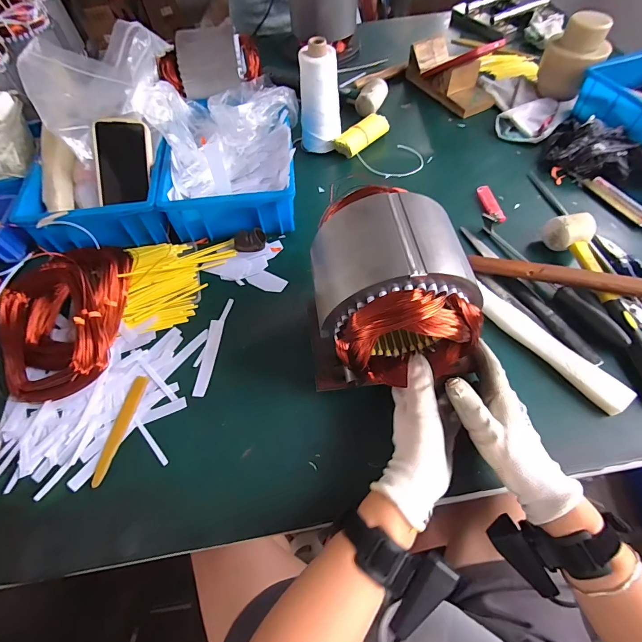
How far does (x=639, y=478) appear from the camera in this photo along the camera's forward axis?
978 millimetres

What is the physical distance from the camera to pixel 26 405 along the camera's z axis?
44.7 centimetres

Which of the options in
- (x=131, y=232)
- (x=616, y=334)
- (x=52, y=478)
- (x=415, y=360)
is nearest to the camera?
(x=415, y=360)

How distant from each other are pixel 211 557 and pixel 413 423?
47.5 cm

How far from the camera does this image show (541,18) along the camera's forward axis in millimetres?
891

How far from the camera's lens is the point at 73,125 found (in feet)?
1.746

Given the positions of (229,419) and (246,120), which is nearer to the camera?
(229,419)

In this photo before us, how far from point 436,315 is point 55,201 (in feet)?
1.960

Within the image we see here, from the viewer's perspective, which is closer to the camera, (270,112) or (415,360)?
(415,360)

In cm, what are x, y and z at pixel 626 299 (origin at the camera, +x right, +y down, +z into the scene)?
(42.6, -3.0, 48.3)

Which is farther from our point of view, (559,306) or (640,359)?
(559,306)

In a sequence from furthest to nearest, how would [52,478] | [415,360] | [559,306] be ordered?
[559,306] > [52,478] > [415,360]

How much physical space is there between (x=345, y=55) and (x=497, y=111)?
0.421m

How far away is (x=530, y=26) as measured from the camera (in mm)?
873

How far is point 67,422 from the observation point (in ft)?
1.428

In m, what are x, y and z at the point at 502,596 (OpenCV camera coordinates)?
(0.247, 0.374, 0.467)

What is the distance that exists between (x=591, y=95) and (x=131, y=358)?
35.96 inches

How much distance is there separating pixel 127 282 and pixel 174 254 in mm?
82

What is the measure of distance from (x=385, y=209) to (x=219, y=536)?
368mm

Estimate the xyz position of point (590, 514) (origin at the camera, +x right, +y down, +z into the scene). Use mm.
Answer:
(232, 167, 296)

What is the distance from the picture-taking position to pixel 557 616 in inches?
17.70

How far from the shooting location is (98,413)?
438mm

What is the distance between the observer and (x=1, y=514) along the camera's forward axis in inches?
15.15
